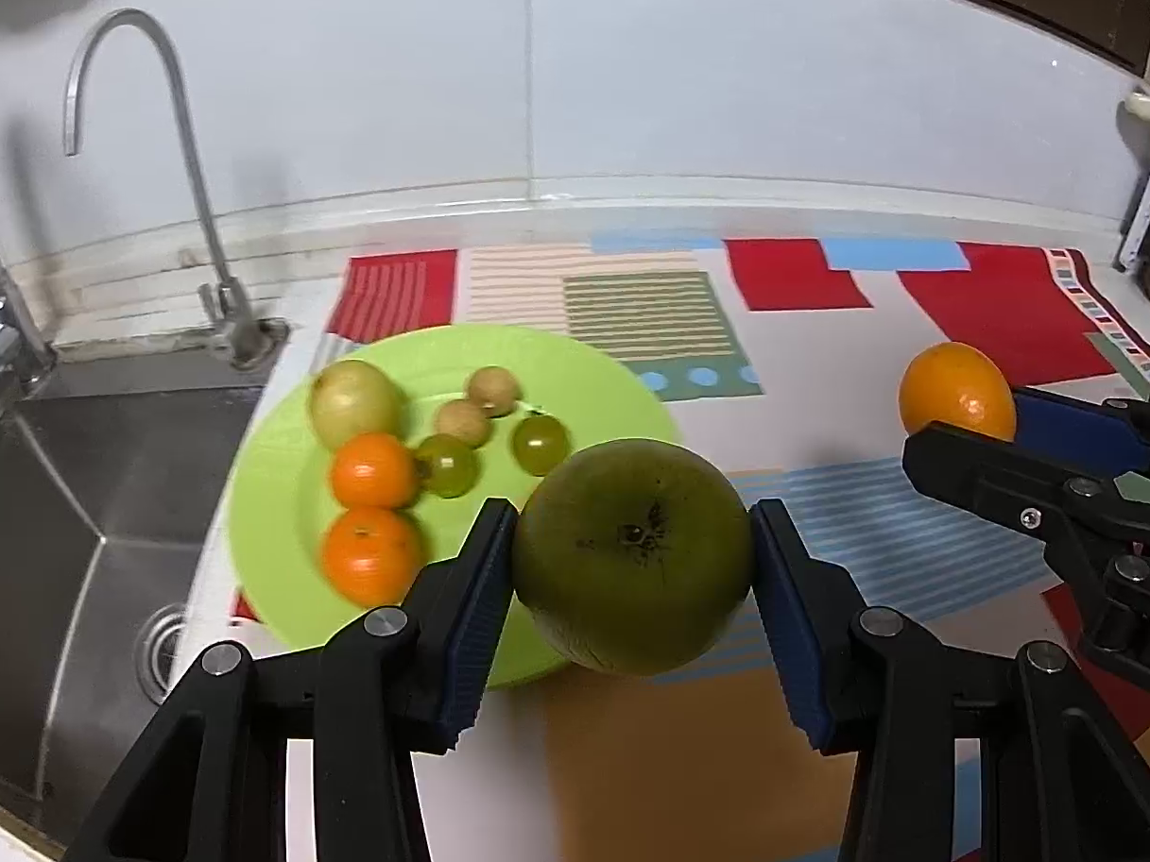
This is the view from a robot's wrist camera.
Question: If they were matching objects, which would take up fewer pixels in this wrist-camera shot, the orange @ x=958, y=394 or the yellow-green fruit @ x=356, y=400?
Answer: The yellow-green fruit.

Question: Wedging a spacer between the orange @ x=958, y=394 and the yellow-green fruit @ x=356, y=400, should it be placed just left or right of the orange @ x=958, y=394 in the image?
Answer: Left.

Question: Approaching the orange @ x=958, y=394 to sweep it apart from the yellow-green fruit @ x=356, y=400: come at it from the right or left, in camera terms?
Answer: Left.

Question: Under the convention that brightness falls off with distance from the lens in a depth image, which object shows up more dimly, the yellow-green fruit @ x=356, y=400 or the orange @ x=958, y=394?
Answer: The yellow-green fruit.

